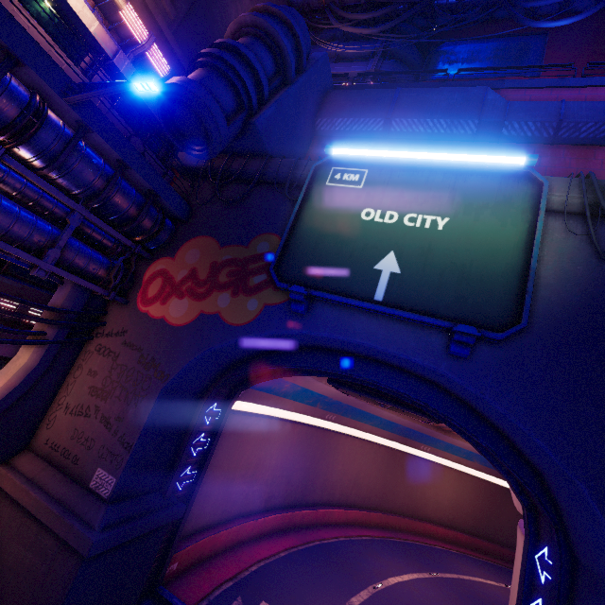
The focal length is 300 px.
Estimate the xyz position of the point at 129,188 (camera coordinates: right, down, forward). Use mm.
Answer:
(-6478, -4254, 11297)

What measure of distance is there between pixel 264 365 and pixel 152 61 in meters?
16.1

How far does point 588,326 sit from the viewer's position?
318 inches

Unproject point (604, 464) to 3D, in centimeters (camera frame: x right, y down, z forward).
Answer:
(701, 376, 702)

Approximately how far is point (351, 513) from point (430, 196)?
1194 inches

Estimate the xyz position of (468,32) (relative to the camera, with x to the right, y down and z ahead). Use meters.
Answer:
(15.25, -24.81, 27.81)

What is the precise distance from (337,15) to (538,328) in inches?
1337

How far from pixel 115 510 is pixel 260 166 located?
13.8 metres

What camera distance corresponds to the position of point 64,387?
39.7ft

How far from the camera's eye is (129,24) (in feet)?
45.4

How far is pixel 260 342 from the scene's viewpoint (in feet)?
37.7

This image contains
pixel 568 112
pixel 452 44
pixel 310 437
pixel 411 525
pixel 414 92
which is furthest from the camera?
pixel 411 525

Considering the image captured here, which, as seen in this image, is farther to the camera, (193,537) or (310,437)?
(310,437)

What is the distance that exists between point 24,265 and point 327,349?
34.7 ft

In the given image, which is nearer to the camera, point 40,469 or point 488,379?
point 488,379

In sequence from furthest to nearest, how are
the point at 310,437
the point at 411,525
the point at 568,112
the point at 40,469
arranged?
1. the point at 411,525
2. the point at 310,437
3. the point at 568,112
4. the point at 40,469

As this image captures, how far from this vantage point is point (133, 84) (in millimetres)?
7746

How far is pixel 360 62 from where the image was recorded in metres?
28.9

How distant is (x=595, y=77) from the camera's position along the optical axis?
12938mm

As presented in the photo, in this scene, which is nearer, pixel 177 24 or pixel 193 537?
pixel 193 537

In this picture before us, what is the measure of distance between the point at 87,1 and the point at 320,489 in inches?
1354

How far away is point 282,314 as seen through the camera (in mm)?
10672

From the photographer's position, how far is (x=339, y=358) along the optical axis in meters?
12.1
